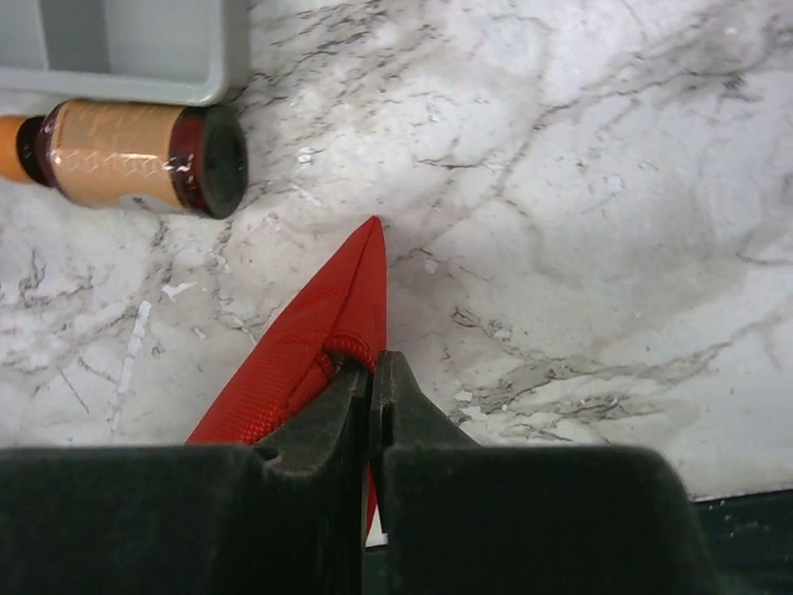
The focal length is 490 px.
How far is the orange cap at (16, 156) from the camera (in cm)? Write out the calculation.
True span ~ 2.6 cm
Edges: (16, 115), (16, 181)
Span in pixels = 181 - 115 = 66 px
Depth = focal length * true span / span in pixels = 490 * 2.6 / 66 = 19.3 cm
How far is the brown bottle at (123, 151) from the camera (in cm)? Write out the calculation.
True span ~ 4.0 cm
Edges: (121, 207), (125, 103)
Span in pixels = sqrt((125 - 121)**2 + (207 - 103)**2) = 104 px
Depth = focal length * true span / span in pixels = 490 * 4.0 / 104 = 18.8 cm
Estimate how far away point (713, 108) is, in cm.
18.2
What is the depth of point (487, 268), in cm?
21.6
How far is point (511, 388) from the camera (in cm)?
23.4
